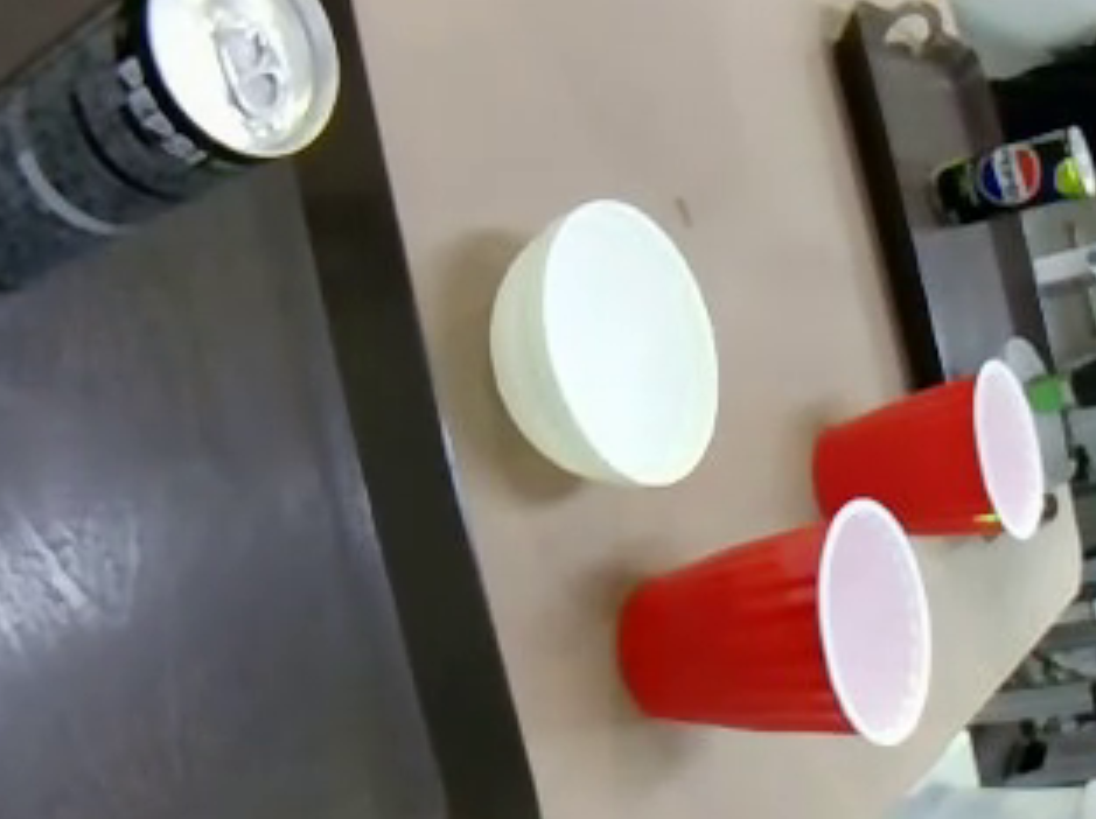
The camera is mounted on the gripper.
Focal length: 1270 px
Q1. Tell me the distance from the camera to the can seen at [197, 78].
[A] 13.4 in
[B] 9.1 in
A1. B

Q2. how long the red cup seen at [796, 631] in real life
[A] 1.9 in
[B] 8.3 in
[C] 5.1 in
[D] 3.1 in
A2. C

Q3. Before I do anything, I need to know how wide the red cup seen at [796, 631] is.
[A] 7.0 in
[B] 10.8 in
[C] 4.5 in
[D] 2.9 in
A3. D

